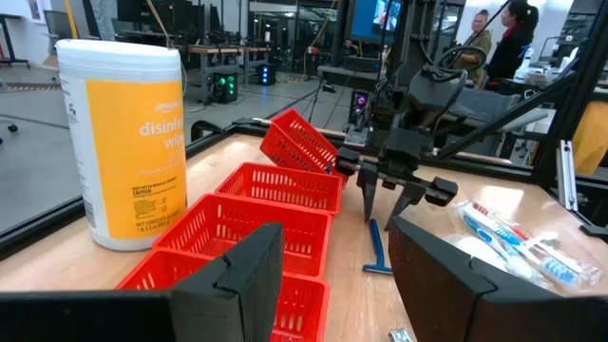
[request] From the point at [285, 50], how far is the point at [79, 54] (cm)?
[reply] 488.4 cm.
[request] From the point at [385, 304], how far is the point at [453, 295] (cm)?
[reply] 28.1 cm.
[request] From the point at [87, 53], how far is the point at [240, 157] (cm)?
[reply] 39.3 cm.
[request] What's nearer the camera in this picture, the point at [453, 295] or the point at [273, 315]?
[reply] The point at [453, 295].
